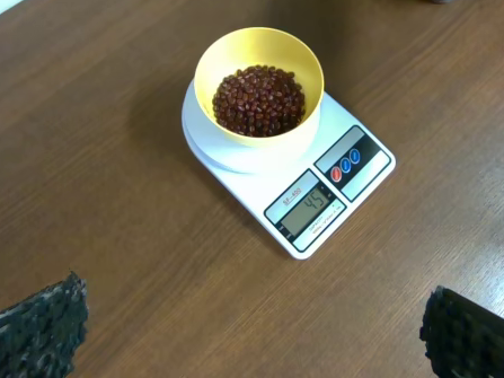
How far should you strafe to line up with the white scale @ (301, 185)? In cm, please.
4.1 right

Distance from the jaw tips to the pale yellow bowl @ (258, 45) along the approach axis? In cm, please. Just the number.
32.2

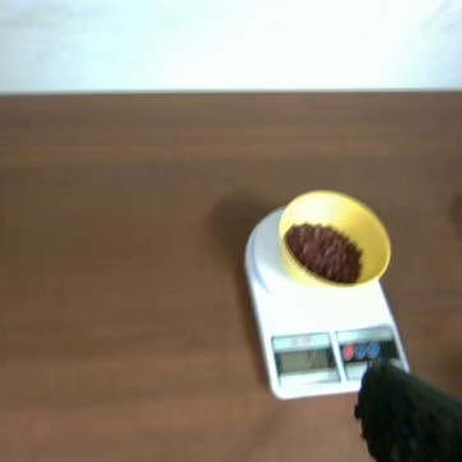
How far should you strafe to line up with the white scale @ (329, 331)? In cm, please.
17.0 right

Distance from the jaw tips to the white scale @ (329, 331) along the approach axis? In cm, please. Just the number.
29.2

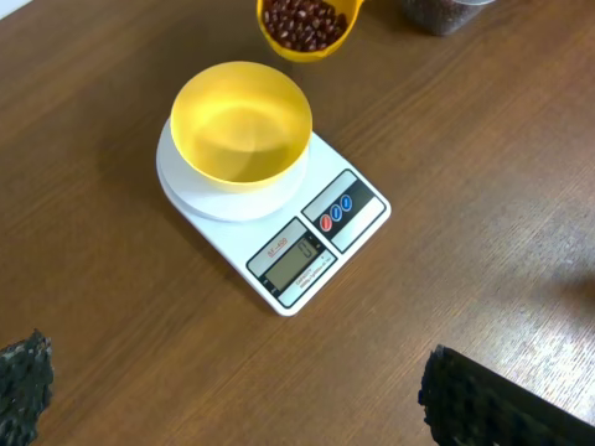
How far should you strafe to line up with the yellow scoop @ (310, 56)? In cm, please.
6.2 right

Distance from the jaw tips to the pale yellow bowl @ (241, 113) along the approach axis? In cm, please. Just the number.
32.8

